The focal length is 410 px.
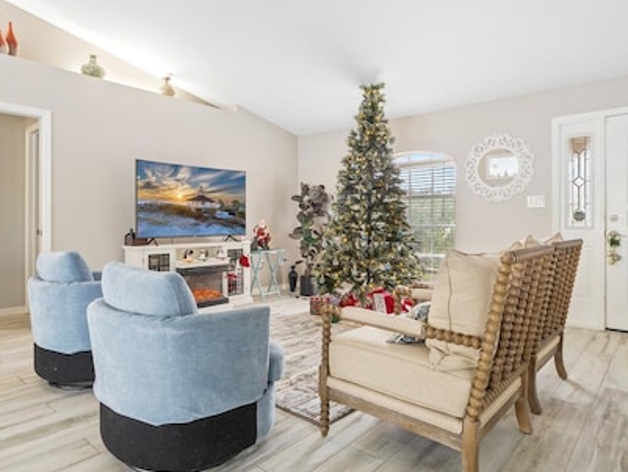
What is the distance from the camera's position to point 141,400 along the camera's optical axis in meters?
1.77

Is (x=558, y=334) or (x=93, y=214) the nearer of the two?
(x=558, y=334)

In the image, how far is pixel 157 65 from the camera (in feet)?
16.5

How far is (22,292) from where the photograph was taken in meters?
5.04

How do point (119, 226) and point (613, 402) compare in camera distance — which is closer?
point (613, 402)

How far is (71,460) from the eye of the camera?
1968 mm

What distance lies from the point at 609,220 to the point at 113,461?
181 inches

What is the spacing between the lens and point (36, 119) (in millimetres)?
4751

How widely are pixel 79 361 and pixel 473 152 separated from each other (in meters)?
4.42

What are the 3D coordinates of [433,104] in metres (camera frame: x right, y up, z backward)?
(1.45, 1.62, -5.00)

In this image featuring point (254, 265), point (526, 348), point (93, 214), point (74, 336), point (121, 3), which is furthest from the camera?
point (254, 265)

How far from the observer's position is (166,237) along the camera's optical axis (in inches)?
201

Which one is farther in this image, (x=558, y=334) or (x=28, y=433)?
(x=558, y=334)

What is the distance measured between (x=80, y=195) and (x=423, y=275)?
3.98 meters

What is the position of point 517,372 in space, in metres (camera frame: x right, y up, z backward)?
(0.99, -0.66, -2.05)

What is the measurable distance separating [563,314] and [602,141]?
2.27 meters

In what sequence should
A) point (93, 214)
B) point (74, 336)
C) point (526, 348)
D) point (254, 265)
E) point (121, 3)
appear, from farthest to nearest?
point (254, 265) > point (93, 214) > point (121, 3) > point (74, 336) > point (526, 348)

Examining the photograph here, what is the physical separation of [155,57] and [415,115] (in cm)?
331

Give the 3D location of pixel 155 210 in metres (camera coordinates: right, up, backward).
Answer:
(-1.85, 0.31, -4.82)

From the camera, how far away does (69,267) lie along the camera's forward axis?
273 centimetres

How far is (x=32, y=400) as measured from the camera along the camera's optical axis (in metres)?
2.60

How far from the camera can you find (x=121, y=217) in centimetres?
484

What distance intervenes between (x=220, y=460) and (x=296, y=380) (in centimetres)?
107
